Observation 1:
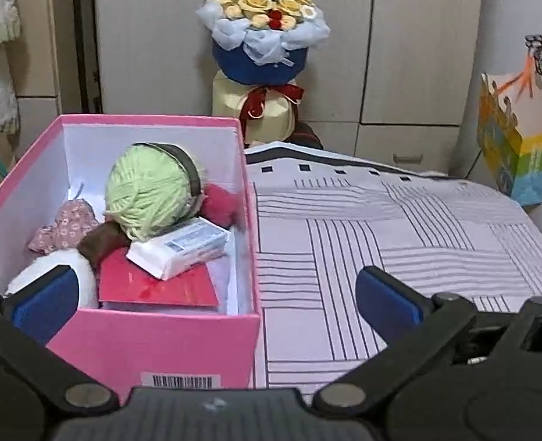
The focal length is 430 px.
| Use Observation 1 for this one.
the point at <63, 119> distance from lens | 434 mm. |
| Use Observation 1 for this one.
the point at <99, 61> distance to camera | 988 mm. |
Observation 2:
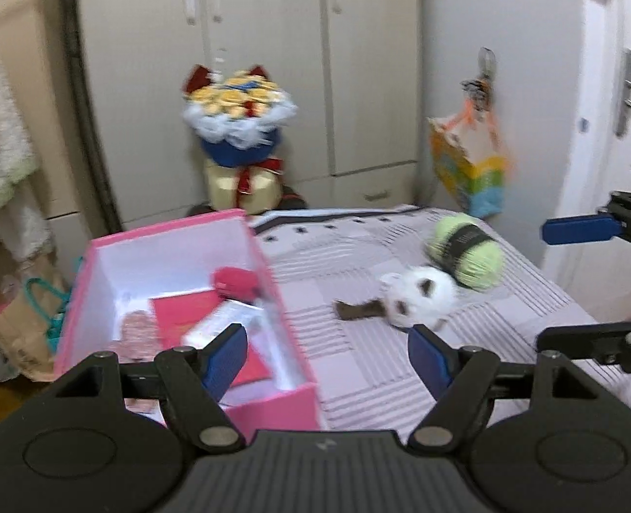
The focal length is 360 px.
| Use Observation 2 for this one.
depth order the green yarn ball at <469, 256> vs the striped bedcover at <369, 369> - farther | The green yarn ball. |
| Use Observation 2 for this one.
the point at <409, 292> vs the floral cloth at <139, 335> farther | The point at <409, 292>. |
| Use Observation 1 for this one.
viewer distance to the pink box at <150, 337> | 229 mm. |
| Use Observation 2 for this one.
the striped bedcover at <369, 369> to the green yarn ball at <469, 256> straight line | 200 mm. |
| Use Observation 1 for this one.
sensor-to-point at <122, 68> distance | 1007 mm. |
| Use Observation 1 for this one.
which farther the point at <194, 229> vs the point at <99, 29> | The point at <99, 29>. |
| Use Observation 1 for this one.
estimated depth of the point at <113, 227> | 348 mm. |
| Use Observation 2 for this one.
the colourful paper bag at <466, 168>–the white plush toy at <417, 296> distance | 595 mm. |
